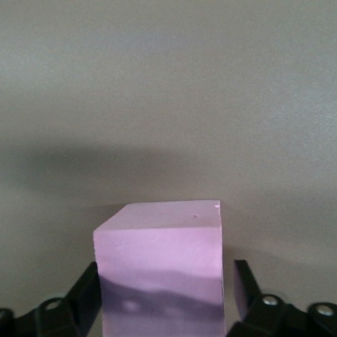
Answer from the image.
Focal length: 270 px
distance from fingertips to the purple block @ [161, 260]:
37 mm.
